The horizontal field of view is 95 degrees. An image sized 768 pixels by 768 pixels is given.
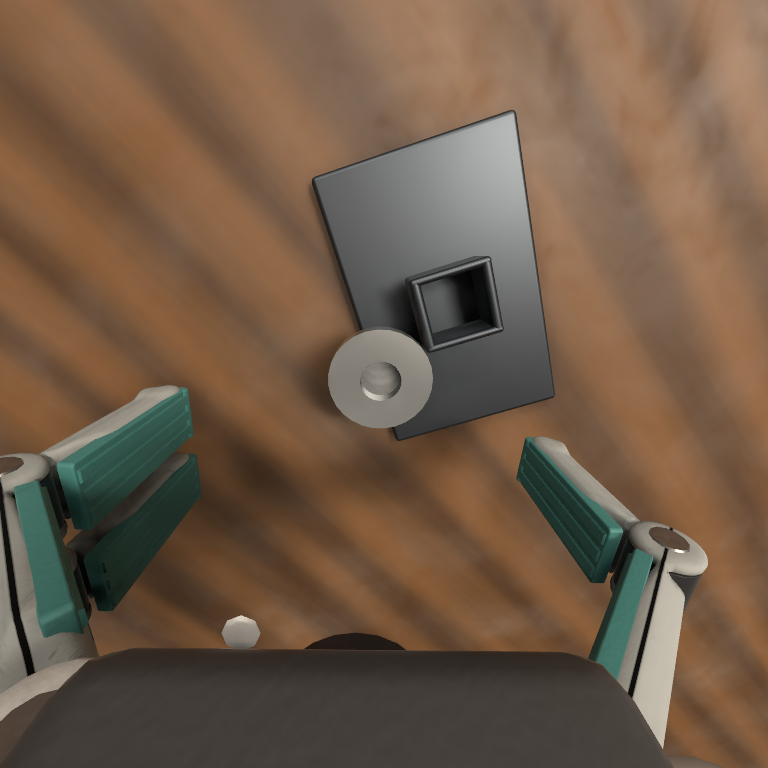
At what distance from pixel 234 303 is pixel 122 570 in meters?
0.104

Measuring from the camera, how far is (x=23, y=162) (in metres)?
0.133

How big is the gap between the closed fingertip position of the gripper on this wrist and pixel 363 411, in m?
0.016

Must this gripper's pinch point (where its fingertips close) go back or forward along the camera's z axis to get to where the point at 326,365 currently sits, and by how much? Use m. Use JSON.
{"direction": "forward", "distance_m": 0.034}

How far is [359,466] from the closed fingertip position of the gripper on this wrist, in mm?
57

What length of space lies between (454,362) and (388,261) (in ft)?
0.174

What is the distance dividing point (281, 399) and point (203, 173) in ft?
0.320

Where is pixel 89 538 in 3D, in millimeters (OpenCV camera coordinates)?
(-75, 39, 89)

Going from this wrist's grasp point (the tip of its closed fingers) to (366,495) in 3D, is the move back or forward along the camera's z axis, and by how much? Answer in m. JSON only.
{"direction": "forward", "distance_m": 0.060}

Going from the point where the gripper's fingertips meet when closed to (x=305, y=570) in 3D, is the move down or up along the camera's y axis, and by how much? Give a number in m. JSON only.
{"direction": "down", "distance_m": 0.085}

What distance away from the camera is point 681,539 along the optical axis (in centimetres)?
8.2

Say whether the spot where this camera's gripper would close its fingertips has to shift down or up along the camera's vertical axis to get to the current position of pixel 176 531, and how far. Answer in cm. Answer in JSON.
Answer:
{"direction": "down", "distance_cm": 5.7}

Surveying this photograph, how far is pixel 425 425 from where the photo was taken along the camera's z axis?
0.557 ft

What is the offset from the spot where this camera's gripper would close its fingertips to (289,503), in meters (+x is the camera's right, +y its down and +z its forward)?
(-0.043, 0.040, 0.060)

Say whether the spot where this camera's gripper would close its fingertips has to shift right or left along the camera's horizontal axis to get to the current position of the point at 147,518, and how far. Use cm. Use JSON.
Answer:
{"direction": "left", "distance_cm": 6.0}

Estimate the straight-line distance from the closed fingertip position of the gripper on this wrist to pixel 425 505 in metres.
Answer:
0.082

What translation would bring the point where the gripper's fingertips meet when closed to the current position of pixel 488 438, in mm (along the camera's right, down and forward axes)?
(62, 3, 50)

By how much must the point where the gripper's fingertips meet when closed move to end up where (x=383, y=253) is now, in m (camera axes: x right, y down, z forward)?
(0.008, -0.078, 0.012)

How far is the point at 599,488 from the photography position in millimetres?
102

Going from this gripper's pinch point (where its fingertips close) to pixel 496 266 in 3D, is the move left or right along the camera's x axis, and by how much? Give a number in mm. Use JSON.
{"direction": "right", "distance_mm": 55}
